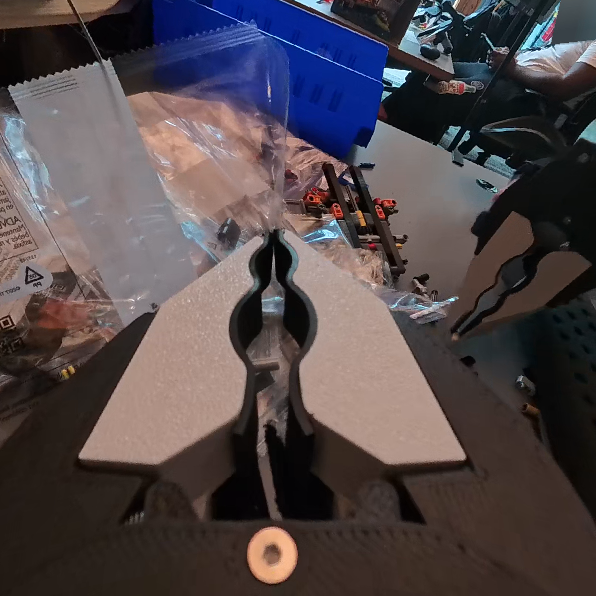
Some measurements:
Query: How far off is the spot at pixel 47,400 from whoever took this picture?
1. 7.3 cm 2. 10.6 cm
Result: 1.
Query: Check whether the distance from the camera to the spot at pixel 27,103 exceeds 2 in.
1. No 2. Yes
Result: 2.
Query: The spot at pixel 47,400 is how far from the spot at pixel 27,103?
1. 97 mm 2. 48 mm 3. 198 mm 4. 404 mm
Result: 1.
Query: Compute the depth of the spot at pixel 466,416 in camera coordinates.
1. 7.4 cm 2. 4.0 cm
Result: 1.
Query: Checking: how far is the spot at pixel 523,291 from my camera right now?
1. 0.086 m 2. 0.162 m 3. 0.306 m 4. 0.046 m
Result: 3.
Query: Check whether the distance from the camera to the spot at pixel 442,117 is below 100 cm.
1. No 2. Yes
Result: 1.
